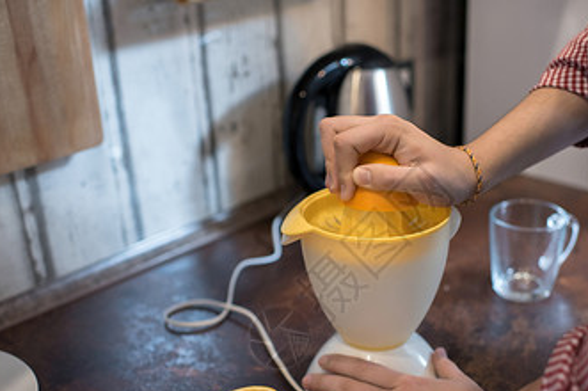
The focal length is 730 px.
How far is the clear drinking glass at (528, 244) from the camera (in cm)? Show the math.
Edges: (532, 198), (532, 301)
Real size ≈ 14.9 cm
Apparent size = 301 − 198 = 103 px
Distance from the camera = focal length × real size / apparent size = 730 × 14.9 / 103 = 105.6 cm
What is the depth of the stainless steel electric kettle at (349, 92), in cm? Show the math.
Edges: (286, 162), (412, 62)
Real size ≈ 26.7 cm
Apparent size = √((412 − 286)² + (162 − 62)²) = 161 px
Distance from the camera = focal length × real size / apparent size = 730 × 26.7 / 161 = 121.1 cm
